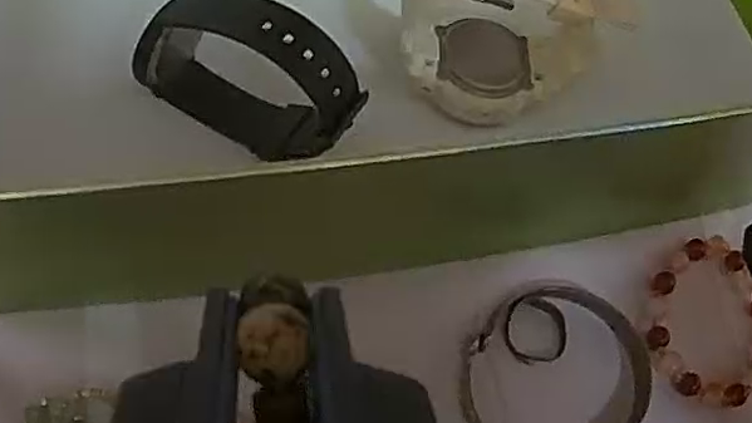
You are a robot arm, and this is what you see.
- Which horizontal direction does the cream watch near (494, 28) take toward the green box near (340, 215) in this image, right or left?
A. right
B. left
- B
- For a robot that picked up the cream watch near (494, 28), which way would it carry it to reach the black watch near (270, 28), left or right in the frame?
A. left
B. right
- A
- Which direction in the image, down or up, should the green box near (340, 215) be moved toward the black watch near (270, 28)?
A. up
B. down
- A
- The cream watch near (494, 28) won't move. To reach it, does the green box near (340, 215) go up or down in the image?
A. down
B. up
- B
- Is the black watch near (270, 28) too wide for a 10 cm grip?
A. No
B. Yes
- A
